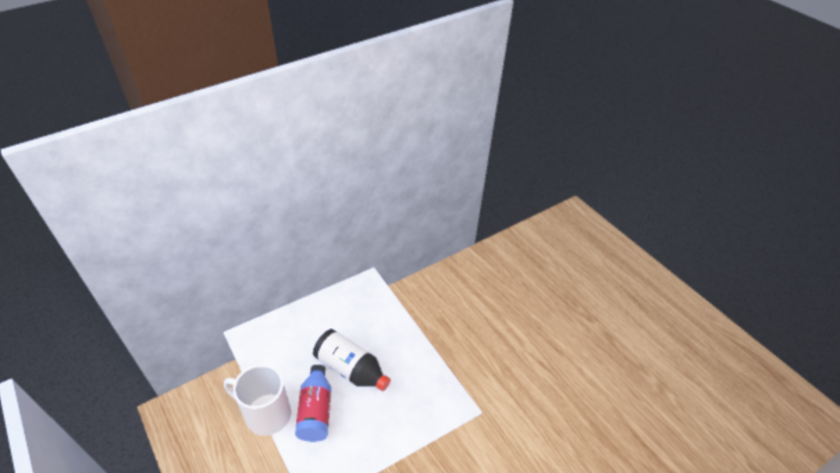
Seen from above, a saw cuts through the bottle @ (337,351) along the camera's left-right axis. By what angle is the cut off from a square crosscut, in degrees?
Roughly 57°.
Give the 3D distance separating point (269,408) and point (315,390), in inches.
Roughly 3.8 inches.
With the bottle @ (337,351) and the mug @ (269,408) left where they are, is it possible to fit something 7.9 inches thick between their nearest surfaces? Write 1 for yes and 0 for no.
0
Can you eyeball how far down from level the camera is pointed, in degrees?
Roughly 45°.
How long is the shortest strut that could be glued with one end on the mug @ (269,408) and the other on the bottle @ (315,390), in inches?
Roughly 0.7 inches.
